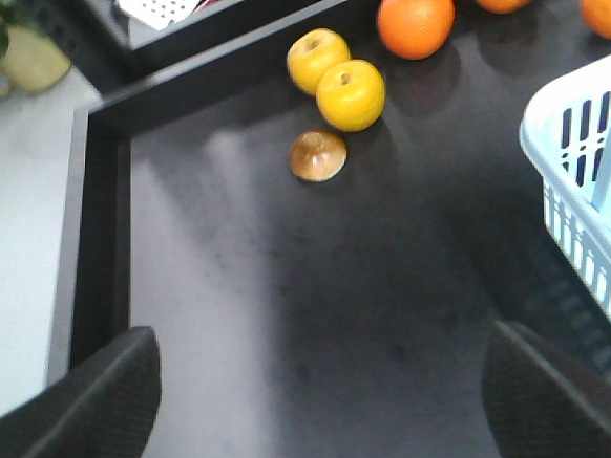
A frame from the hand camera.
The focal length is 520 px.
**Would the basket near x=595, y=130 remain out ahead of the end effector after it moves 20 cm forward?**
yes

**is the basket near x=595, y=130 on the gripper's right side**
yes

